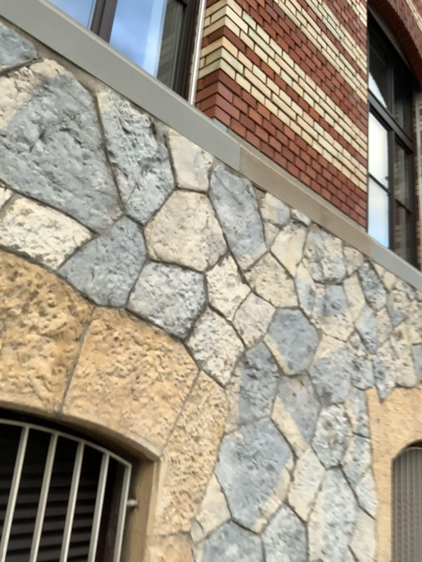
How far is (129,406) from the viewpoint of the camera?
1658 millimetres

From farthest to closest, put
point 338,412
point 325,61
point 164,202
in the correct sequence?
point 325,61 → point 338,412 → point 164,202

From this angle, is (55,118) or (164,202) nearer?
(55,118)

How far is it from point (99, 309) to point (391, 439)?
255 centimetres

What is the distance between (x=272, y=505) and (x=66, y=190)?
1594 mm

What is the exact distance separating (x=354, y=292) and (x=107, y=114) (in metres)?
1.96

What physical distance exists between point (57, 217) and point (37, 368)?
1.61 feet

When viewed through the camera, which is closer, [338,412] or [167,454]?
[167,454]

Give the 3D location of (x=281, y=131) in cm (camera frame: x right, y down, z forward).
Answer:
(43, -88, 288)

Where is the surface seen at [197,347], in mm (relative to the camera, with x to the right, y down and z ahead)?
(-51, 299, 1962)

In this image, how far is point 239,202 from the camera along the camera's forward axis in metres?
2.29

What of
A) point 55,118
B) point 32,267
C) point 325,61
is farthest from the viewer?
point 325,61

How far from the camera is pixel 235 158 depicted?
2.31 m

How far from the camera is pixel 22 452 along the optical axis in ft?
5.08

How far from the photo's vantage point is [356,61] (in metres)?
3.89

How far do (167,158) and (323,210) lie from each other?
1317 millimetres

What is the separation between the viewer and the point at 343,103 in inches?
141

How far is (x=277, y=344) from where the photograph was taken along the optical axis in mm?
2398

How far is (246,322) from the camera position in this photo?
7.25 feet

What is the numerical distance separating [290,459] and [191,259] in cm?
113

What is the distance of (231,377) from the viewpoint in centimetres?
207

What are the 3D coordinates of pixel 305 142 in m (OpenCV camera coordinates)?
(0.62, -0.86, 3.08)

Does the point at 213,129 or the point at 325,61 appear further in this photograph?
the point at 325,61
